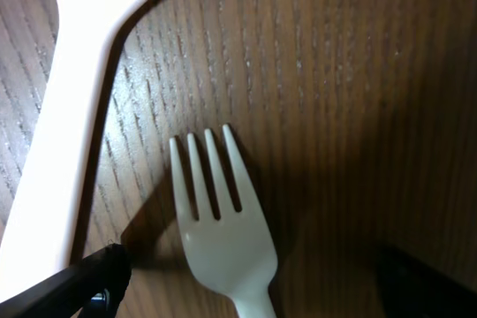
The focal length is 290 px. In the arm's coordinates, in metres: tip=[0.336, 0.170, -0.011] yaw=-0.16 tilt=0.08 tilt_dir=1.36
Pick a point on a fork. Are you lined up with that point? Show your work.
Fork: at (230, 250)
Where the gripper would land: (246, 261)
Error right in the picture ≈ -0.004 m
Error up in the picture ≈ 0.007 m
Picture right, in the arm's axes = (cos(yaw), sin(yaw)) = (cos(-0.16), sin(-0.16)) = (0.987, -0.159)
Picture up, in the arm's axes = (-sin(yaw), cos(yaw)) = (0.159, 0.987)
Move = error right × picture right + error up × picture up = -0.004 × (0.987, -0.159) + 0.007 × (0.159, 0.987) = (-0.003, 0.008) m
Target = tip + move = (0.336, 0.170) + (-0.003, 0.008) = (0.333, 0.178) m
Distance to move = √((-0.003)² + 0.008²) = 0.009 m
Lined up (within 0.02 m)? 0.009 < 0.02, so yes
